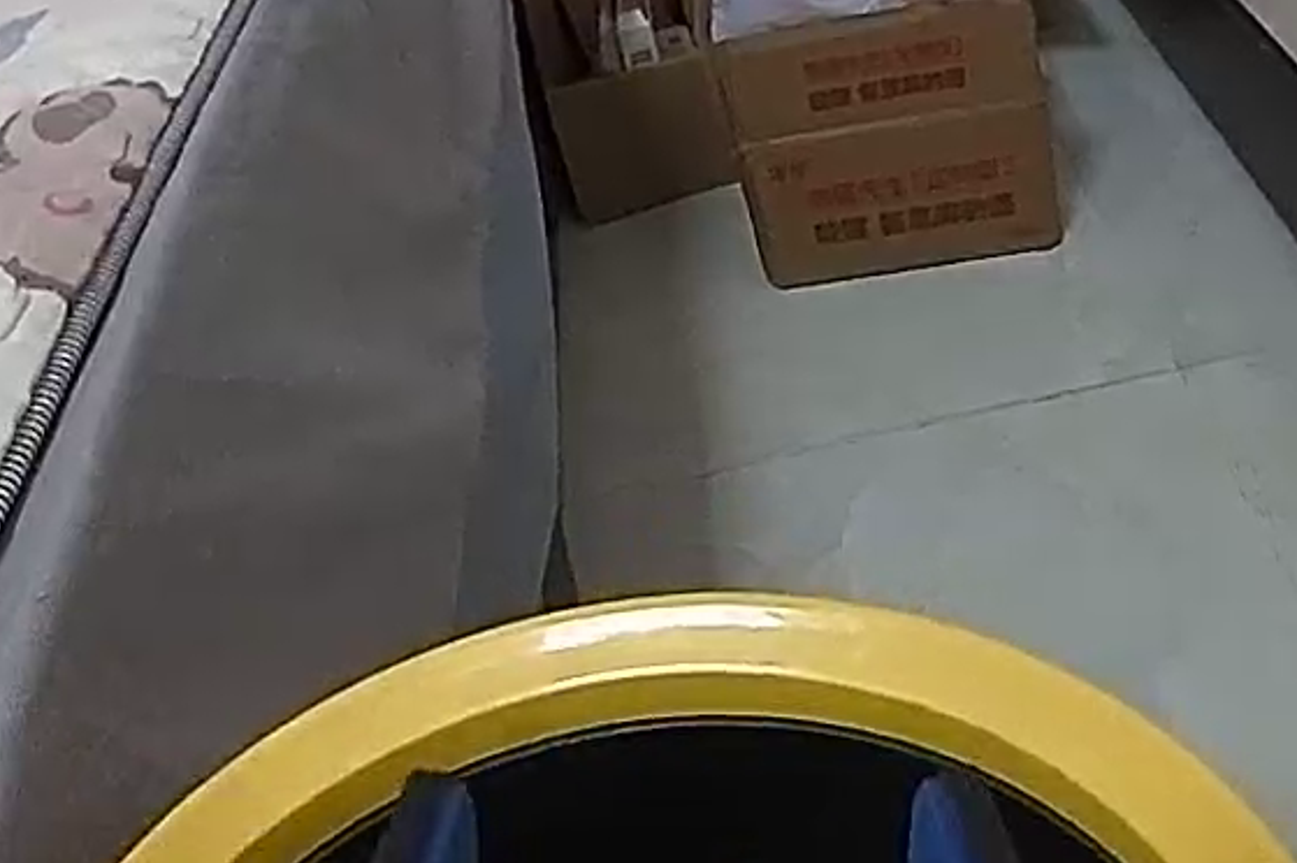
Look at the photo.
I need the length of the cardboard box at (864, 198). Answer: Probably 0.9 feet.
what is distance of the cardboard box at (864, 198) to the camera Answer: Looks like 4.2 feet.
